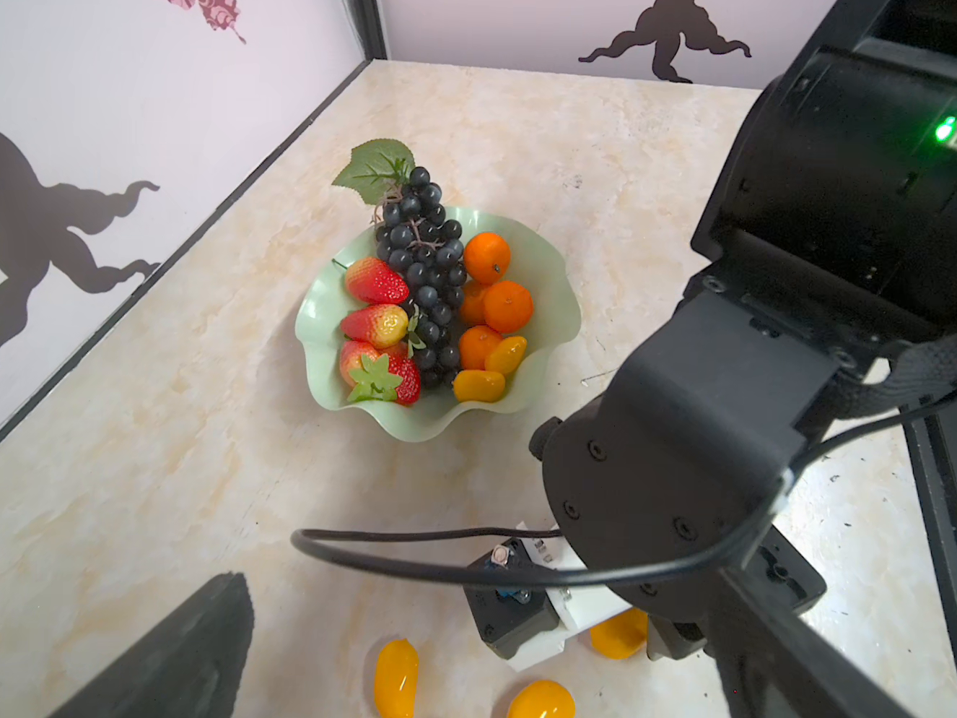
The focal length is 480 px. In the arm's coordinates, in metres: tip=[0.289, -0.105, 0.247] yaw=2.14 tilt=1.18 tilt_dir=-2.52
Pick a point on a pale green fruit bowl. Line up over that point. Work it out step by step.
Pale green fruit bowl: at (416, 422)
Spot straight below the gripper: (524, 711)
Offset right in the image ≈ -0.067 m
Offset up in the image ≈ 0.161 m
Image right, in the arm's axes = (cos(yaw), sin(yaw)) = (cos(2.14), sin(2.14)) = (-0.539, 0.842)
Image up, in the arm's axes = (-sin(yaw), cos(yaw)) = (-0.842, -0.539)
Move = offset right · image right + offset up · image up = -0.067 · (-0.539, 0.842) + 0.161 · (-0.842, -0.539) = (-0.099, -0.143) m
Target = tip + move = (0.289, -0.105) + (-0.099, -0.143) = (0.190, -0.248) m
Length of the move = √((-0.099)² + (-0.143)²) = 0.174 m
Lined up to begin with (within 0.02 m)? 0.174 ≥ 0.02, so no
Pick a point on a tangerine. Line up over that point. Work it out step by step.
Tangerine: at (488, 251)
Spot straight below the gripper: (524, 711)
Offset right in the image ≈ -0.004 m
Offset up in the image ≈ 0.296 m
Image right, in the arm's axes = (cos(yaw), sin(yaw)) = (cos(2.14), sin(2.14)) = (-0.539, 0.842)
Image up, in the arm's axes = (-sin(yaw), cos(yaw)) = (-0.842, -0.539)
Move = offset right · image right + offset up · image up = -0.004 · (-0.539, 0.842) + 0.296 · (-0.842, -0.539) = (-0.247, -0.163) m
Target = tip + move = (0.289, -0.105) + (-0.247, -0.163) = (0.042, -0.268) m
Length of the move = √((-0.247)² + (-0.163)²) = 0.296 m
Lined up to begin with (within 0.02 m)? 0.296 ≥ 0.02, so no
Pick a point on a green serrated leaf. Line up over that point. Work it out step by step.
Green serrated leaf: at (377, 170)
Spot straight below the gripper: (524, 711)
Offset right in the image ≈ -0.100 m
Offset up in the image ≈ 0.368 m
Image right, in the arm's axes = (cos(yaw), sin(yaw)) = (cos(2.14), sin(2.14)) = (-0.539, 0.842)
Image up, in the arm's axes = (-sin(yaw), cos(yaw)) = (-0.842, -0.539)
Move = offset right · image right + offset up · image up = -0.100 · (-0.539, 0.842) + 0.368 · (-0.842, -0.539) = (-0.256, -0.283) m
Target = tip + move = (0.289, -0.105) + (-0.256, -0.283) = (0.033, -0.388) m
Length of the move = √((-0.256)² + (-0.283)²) = 0.382 m
Lined up to begin with (within 0.02 m)? 0.382 ≥ 0.02, so no
